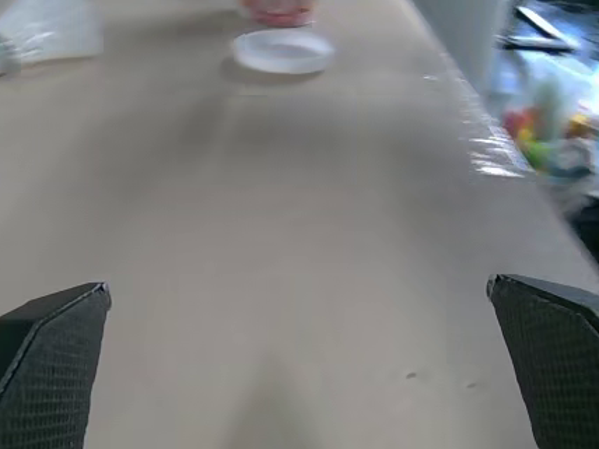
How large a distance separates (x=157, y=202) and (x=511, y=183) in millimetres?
167

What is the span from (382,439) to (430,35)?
0.415 m

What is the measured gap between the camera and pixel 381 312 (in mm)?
184

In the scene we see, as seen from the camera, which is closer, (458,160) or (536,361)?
(536,361)

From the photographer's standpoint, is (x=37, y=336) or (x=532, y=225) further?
(x=532, y=225)

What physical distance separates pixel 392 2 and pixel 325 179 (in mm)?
400

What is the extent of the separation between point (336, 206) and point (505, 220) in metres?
0.074

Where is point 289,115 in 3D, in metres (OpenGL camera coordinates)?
(-0.007, 0.062, -0.318)

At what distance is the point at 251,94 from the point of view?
34.0 centimetres

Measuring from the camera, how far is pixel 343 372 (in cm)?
16.1

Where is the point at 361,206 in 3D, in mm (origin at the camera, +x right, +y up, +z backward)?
(26, 8, -241)

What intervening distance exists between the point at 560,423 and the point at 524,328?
0.053 feet

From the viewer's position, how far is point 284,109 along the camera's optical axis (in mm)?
325

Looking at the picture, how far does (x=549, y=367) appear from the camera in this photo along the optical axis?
8.3cm

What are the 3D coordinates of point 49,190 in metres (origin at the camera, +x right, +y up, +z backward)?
(-0.108, 0.015, -0.231)

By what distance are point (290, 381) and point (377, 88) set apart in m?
0.255

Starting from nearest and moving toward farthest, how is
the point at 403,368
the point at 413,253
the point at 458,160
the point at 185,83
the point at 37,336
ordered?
the point at 37,336 < the point at 403,368 < the point at 413,253 < the point at 458,160 < the point at 185,83

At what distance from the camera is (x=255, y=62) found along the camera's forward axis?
375 mm

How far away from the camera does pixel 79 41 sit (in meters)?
0.360

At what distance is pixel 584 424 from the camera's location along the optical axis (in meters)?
0.075

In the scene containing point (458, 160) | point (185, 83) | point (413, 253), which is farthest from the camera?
point (185, 83)

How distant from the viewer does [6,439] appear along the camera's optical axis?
2.36 inches
